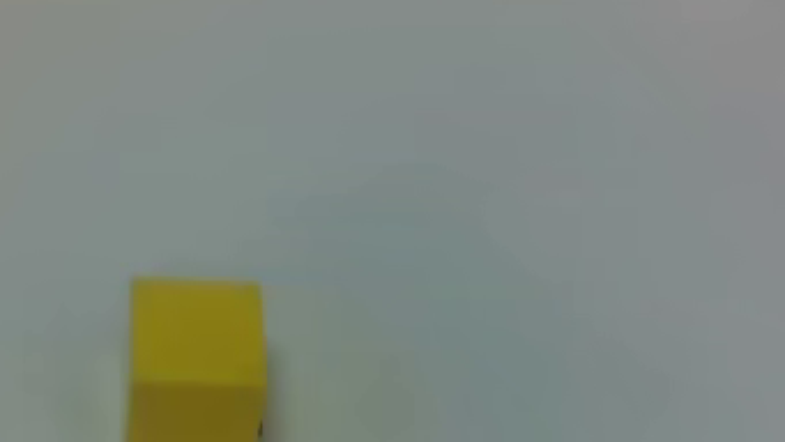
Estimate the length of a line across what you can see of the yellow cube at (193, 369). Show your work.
Real size ≈ 3.9 cm
Opposite edges: (131, 367), (266, 372)
Size in pixels = √((266 − 131)² + (372 − 367)²) = 135 px
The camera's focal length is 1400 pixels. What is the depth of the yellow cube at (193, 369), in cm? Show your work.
Distance from the camera = focal length × real size ÷ size in pixels = 1400 × 3.9 ÷ 135 = 40.4 cm
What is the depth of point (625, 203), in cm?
54.1
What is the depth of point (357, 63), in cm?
56.7
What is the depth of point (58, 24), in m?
0.552
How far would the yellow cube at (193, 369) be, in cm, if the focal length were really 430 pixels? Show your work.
Distance from the camera = focal length × real size ÷ size in pixels = 430 × 3.9 ÷ 135 = 12.4 cm
